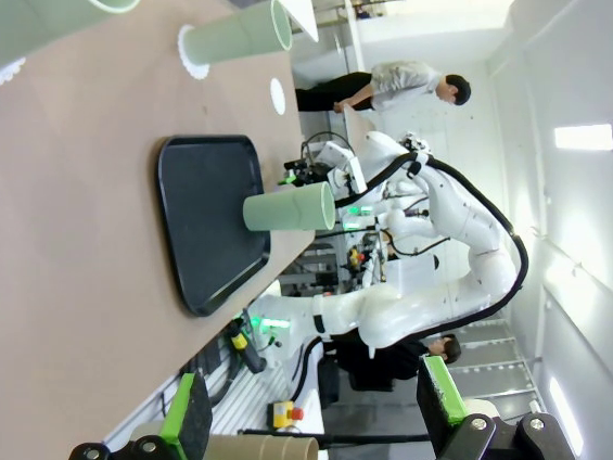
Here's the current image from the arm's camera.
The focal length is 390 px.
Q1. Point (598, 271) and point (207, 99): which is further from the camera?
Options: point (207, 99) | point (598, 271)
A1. point (598, 271)

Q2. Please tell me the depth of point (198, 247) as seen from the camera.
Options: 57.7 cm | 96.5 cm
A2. 57.7 cm

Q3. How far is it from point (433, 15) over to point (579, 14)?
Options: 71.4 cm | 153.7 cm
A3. 153.7 cm

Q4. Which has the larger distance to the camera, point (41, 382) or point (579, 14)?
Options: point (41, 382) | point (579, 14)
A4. point (579, 14)

